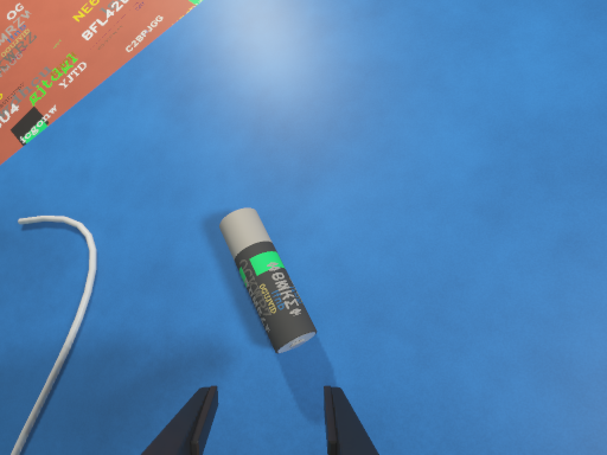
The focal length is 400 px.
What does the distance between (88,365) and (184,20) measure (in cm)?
23.3

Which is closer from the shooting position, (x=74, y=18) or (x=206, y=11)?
(x=206, y=11)

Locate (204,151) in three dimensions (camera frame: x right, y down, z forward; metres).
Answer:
(-0.060, -0.046, 0.244)

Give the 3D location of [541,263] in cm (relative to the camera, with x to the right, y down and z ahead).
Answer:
(10.4, 1.6, 17.6)

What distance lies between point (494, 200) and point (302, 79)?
129 millimetres

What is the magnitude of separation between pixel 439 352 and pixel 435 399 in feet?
0.06

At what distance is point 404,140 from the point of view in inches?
8.34

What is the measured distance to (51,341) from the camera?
8.99 inches

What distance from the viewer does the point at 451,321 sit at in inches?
7.02

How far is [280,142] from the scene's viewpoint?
231 millimetres

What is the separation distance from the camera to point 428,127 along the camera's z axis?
211 mm

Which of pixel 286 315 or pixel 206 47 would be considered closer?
pixel 286 315

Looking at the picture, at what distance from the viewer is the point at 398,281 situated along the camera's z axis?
0.19 m

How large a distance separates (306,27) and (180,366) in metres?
0.21

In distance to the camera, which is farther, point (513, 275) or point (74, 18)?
point (74, 18)

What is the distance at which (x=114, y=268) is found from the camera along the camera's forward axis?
0.23 metres

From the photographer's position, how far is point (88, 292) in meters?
0.23
